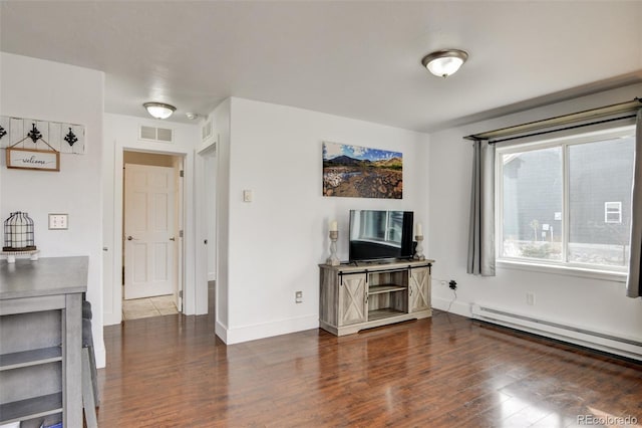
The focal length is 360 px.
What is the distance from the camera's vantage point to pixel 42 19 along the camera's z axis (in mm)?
2221

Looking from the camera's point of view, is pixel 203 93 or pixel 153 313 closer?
pixel 203 93

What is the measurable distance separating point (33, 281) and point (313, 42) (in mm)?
2209

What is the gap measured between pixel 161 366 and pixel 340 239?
2.35m

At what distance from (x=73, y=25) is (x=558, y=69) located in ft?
11.8

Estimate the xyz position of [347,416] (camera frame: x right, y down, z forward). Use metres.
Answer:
(0.17, 1.32, 2.35)

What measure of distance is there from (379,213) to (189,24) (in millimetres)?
2930

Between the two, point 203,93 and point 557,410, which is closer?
point 557,410

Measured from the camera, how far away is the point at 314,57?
2754 mm

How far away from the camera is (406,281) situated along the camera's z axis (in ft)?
14.9

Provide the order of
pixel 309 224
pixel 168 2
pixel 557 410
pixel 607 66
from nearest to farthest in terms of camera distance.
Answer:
pixel 168 2 < pixel 557 410 < pixel 607 66 < pixel 309 224

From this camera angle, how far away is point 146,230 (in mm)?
5605

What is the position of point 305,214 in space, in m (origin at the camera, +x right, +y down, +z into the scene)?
(-0.18, 0.01, 4.21)

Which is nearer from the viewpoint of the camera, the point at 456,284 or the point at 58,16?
the point at 58,16

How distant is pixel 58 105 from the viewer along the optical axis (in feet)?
9.45

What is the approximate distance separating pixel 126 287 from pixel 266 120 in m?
3.56

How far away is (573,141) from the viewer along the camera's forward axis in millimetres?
3812

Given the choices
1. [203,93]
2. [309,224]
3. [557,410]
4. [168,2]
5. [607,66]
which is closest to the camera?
[168,2]

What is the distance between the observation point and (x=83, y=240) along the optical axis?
2.95m

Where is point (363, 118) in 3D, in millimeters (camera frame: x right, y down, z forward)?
(535, -1202, 4512)

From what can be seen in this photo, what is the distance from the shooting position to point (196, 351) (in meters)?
3.47

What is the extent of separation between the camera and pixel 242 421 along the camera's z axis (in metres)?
2.29

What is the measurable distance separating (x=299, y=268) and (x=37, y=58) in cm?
300
